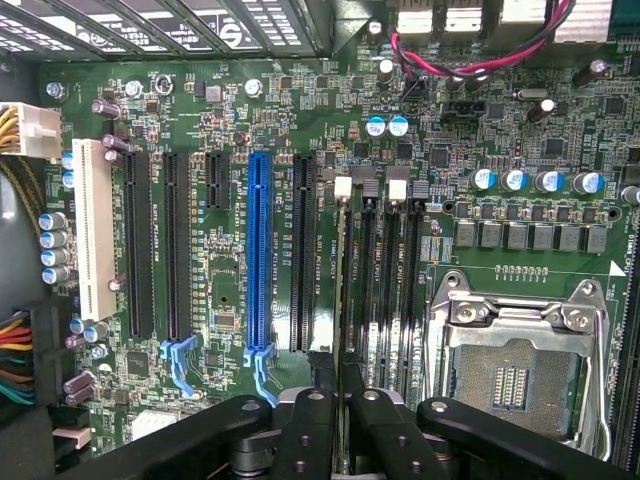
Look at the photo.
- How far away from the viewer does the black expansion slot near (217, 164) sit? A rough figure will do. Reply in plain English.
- I'd say 18cm.
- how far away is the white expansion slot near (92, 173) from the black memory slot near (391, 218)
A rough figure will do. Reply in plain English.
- Close to 14cm.
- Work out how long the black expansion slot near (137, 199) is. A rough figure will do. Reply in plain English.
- That's around 9cm.
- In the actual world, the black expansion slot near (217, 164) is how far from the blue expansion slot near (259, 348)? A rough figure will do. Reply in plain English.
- Straight line: 9cm.
